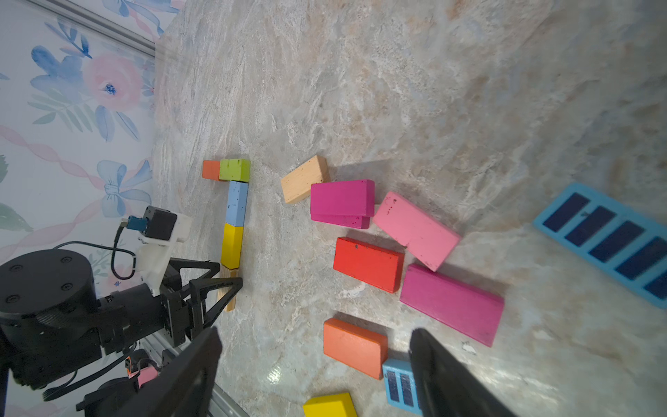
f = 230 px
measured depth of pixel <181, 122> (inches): 20
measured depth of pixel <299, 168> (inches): 10
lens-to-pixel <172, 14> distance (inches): 23
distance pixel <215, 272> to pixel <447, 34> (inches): 16
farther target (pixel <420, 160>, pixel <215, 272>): pixel <215, 272>
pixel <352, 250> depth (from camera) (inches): 8
